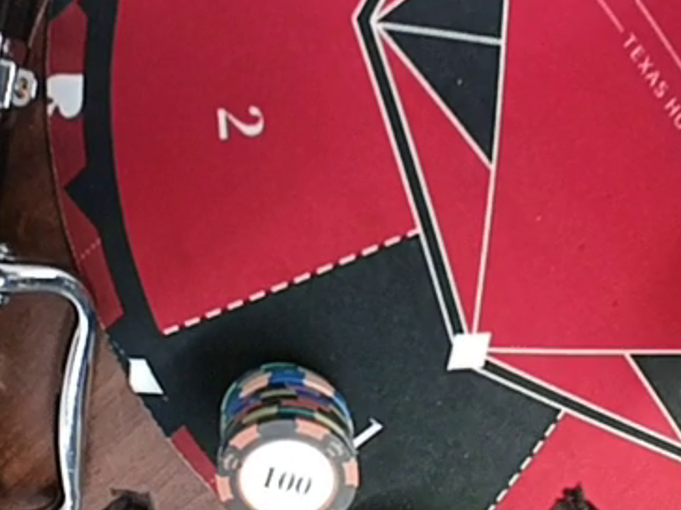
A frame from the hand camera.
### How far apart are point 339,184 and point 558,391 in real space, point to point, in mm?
~106 millimeters

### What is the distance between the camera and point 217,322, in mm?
~196 millimeters

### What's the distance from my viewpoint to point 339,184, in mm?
~191 millimeters

